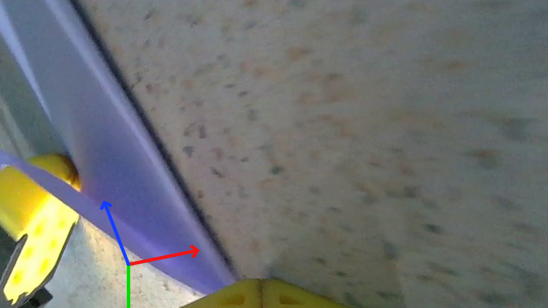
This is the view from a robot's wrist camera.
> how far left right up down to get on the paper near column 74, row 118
7.6cm left and 1.4cm up
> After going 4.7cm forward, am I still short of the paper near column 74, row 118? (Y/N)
Y
